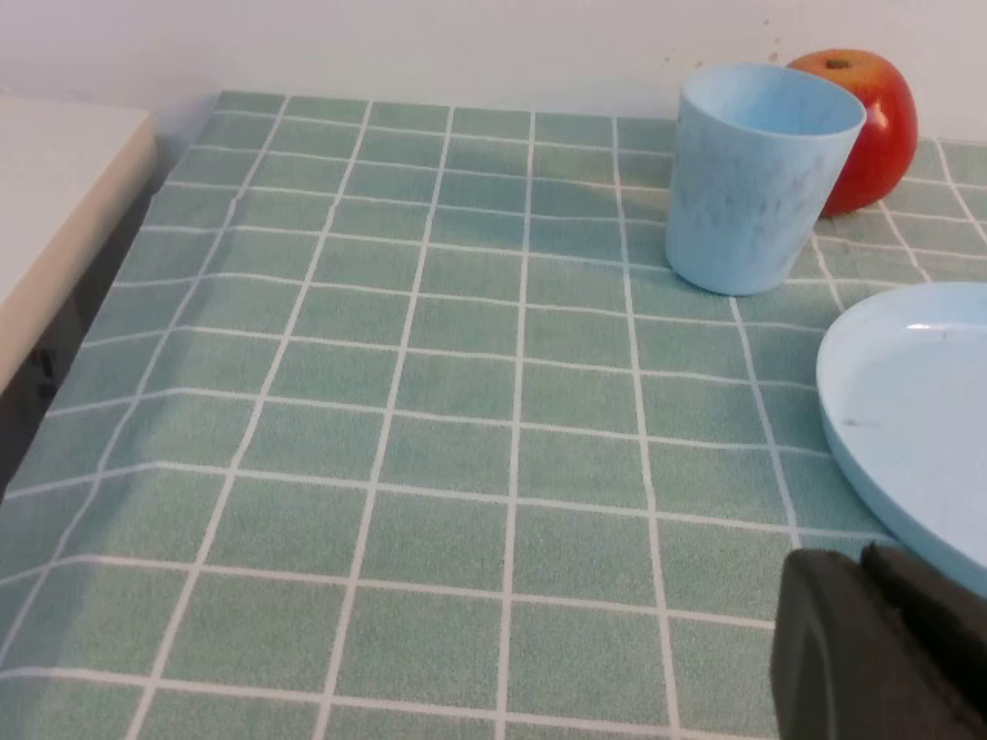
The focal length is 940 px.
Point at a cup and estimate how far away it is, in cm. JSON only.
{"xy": [765, 134], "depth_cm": 37.9}
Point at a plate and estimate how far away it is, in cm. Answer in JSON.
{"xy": [902, 358], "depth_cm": 40.3}
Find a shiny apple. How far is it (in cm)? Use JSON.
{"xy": [885, 145], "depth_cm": 46.6}
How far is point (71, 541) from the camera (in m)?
0.304
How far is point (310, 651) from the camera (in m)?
0.278
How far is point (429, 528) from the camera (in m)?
0.318
